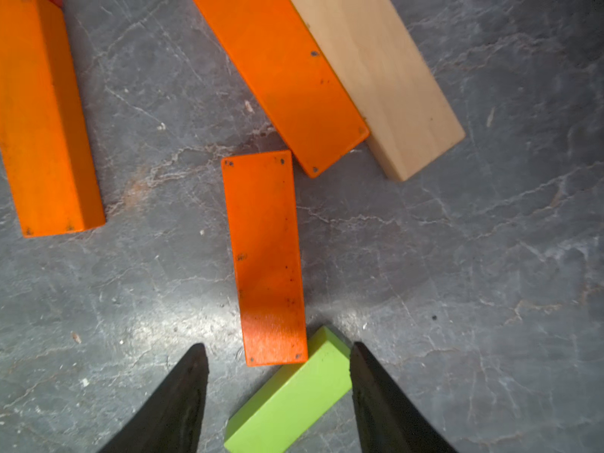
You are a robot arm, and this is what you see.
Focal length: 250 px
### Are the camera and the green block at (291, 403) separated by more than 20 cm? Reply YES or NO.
NO

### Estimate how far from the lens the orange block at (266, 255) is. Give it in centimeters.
11.1

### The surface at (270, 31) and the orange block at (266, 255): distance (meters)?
0.084

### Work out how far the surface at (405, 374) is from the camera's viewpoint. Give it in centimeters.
14.2

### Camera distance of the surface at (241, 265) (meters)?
0.111

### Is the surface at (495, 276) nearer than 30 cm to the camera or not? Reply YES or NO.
YES

